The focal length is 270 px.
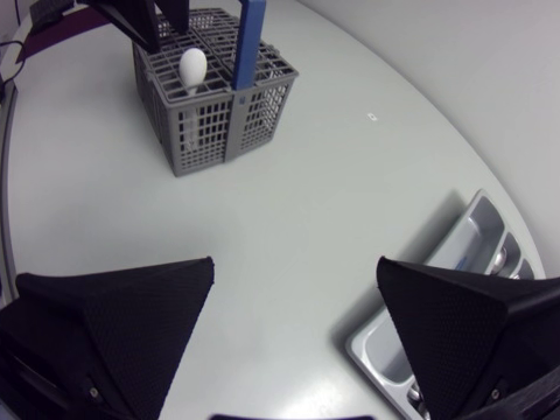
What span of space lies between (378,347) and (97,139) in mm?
448

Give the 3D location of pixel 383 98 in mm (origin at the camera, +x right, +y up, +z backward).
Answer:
(220, 239, -505)

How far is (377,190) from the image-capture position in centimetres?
37.0

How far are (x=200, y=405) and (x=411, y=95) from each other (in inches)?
28.23

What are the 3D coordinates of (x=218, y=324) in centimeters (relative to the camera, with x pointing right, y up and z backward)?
(-6.1, -11.3, -23.9)

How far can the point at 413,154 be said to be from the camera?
437mm

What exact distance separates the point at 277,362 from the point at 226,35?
37.4cm

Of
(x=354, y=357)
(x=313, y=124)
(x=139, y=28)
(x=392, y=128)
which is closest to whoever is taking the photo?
(x=139, y=28)

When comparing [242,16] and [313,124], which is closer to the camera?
[242,16]

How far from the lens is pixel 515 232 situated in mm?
427

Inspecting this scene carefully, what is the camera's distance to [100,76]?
35.6cm

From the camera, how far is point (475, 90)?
18.27 inches

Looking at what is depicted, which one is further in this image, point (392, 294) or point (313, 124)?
point (313, 124)

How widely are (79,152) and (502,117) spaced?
82.9 cm

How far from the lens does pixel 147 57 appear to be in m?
0.225

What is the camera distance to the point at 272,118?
0.312 metres

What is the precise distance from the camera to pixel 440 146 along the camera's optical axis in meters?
0.481

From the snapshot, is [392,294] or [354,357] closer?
[392,294]

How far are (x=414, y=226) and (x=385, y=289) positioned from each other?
307mm

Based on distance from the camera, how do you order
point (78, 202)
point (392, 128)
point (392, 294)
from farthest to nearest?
point (392, 128), point (78, 202), point (392, 294)

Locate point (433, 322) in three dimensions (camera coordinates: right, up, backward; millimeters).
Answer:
(42, -32, -61)

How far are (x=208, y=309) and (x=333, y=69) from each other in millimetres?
520

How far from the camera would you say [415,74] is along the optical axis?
0.577 meters
